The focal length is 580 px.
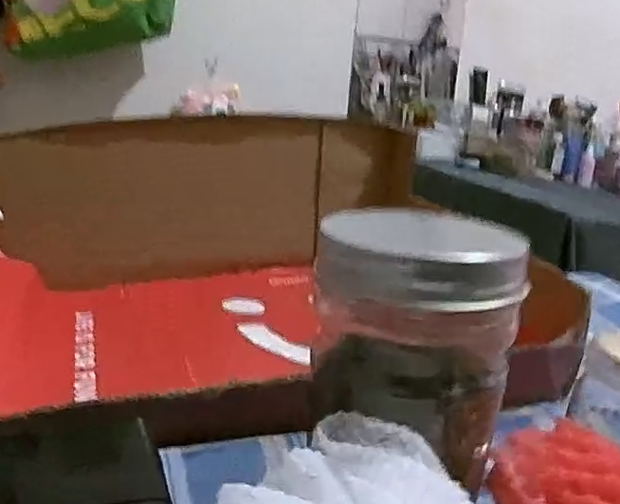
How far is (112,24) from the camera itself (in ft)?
3.297

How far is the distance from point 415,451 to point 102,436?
90 mm

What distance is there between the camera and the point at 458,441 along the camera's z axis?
14.8 centimetres

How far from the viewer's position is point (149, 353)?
34.5cm

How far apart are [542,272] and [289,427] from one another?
189mm

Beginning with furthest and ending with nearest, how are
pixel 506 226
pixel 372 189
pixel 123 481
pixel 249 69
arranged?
1. pixel 249 69
2. pixel 506 226
3. pixel 372 189
4. pixel 123 481

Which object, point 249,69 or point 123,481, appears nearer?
point 123,481

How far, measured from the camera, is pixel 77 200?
44.3cm

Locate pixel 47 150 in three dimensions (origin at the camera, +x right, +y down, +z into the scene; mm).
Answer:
(-203, -91, 425)

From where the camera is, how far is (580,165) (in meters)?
1.404

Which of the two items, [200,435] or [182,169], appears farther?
[182,169]

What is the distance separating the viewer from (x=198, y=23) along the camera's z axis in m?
1.221

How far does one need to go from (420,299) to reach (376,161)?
0.400 m

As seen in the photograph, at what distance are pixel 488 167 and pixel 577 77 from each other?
22.77 inches

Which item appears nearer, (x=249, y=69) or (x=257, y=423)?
(x=257, y=423)

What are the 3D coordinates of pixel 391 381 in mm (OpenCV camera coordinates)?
(20, 32, 141)

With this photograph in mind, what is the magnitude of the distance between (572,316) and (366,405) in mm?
217

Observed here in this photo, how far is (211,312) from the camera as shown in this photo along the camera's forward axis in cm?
41.5

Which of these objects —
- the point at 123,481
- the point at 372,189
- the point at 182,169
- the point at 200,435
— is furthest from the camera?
the point at 372,189

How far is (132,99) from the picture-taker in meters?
1.217

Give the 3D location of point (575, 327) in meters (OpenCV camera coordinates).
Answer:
(0.149, 0.036, 0.302)

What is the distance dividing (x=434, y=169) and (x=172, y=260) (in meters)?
0.849

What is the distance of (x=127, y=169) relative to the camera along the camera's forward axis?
0.452m
